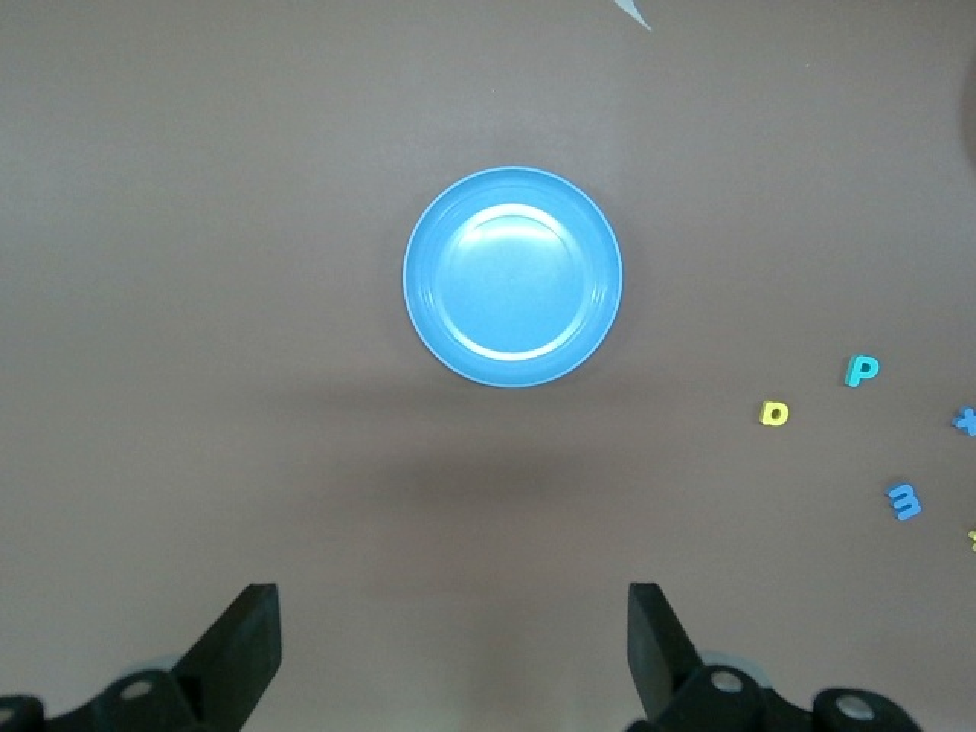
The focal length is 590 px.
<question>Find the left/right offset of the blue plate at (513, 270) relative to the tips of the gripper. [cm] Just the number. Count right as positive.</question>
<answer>2.9</answer>
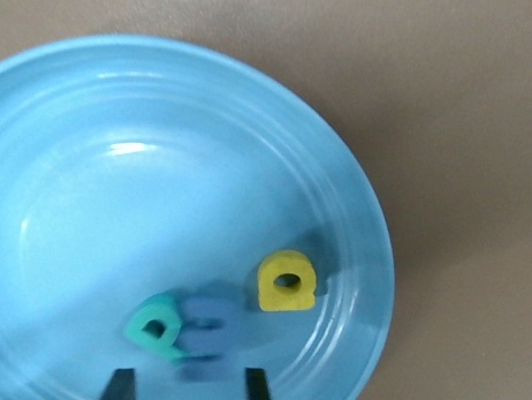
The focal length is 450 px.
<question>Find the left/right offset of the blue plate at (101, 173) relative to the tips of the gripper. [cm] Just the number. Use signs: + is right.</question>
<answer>-3.6</answer>
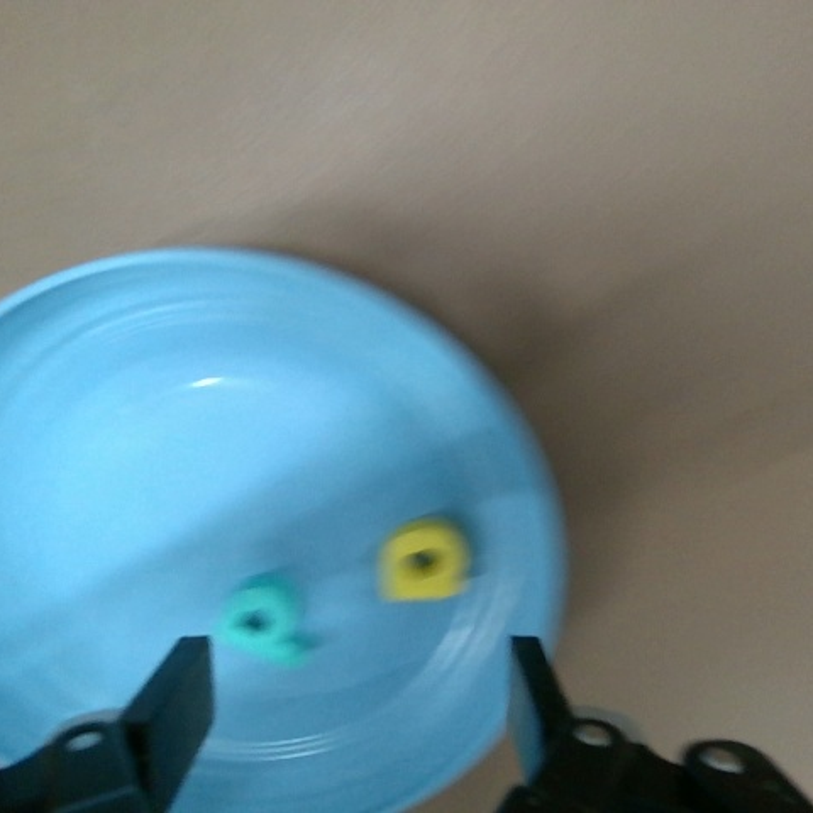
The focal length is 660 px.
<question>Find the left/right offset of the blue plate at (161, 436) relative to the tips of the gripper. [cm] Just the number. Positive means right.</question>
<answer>-6.2</answer>
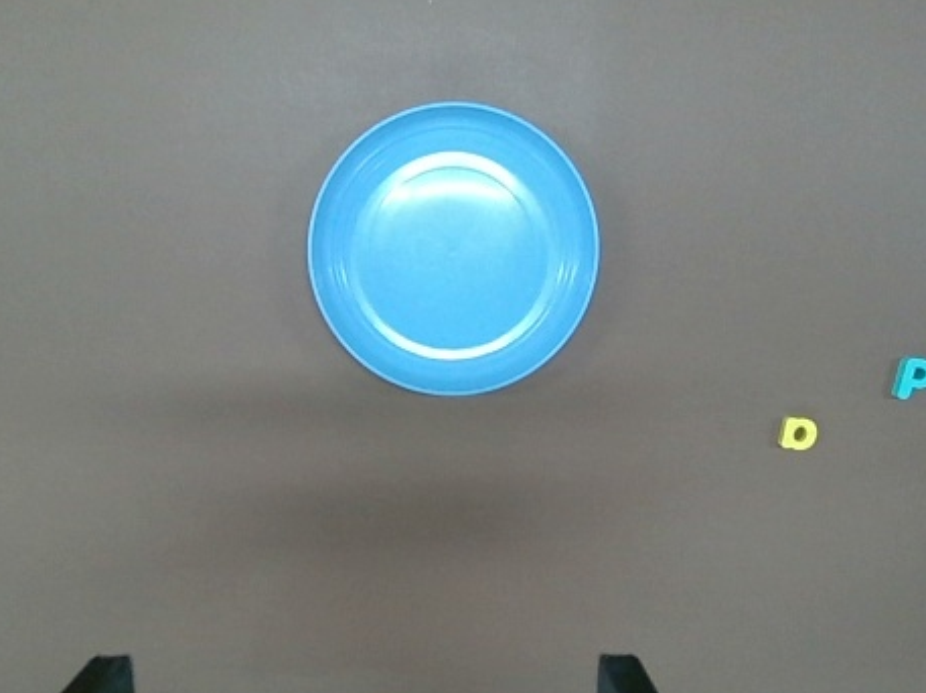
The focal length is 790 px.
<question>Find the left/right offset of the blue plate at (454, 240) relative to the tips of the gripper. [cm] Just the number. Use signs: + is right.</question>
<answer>3.6</answer>
